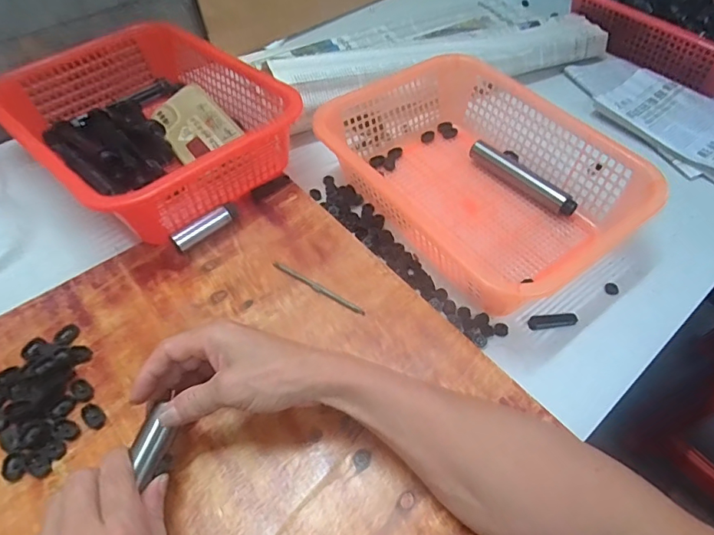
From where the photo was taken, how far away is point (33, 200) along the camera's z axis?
59.7 centimetres

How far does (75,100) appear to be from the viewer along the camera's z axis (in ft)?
2.198

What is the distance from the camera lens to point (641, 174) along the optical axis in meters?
0.474

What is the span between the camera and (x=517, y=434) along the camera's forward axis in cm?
32.5

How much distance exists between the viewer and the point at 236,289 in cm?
49.9

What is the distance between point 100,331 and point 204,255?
0.393ft

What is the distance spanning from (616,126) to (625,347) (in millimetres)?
355

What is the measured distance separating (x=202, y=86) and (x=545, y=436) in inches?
24.17

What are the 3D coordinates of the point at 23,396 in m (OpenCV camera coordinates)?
(-0.285, 0.111, 0.436)

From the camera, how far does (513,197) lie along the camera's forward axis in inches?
22.46

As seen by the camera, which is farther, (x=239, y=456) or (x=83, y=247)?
(x=83, y=247)

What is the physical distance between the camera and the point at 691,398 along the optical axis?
0.831 metres

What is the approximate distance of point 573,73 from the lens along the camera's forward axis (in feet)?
2.331

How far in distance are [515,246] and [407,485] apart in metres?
0.287

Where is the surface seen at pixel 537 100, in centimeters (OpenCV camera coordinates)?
(21.7, -20.0, 55.1)

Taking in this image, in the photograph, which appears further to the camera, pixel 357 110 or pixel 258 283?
pixel 357 110

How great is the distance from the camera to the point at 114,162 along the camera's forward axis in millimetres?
565

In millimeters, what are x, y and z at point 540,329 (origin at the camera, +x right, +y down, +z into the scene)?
(184, 62, 462)

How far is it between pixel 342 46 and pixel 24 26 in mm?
416

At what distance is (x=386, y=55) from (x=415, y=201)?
24.3 centimetres

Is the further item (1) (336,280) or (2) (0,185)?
(2) (0,185)

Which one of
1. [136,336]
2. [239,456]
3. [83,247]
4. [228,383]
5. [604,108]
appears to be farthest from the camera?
[604,108]

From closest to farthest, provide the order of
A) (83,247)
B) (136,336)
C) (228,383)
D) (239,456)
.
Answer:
(228,383) → (239,456) → (136,336) → (83,247)
